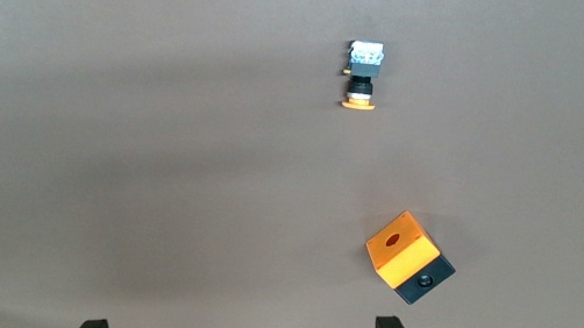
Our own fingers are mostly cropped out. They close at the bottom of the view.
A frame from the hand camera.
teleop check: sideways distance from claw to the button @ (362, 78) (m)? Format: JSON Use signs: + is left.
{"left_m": -0.119}
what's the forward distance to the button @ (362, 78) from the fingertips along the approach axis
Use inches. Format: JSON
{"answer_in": 14.8}
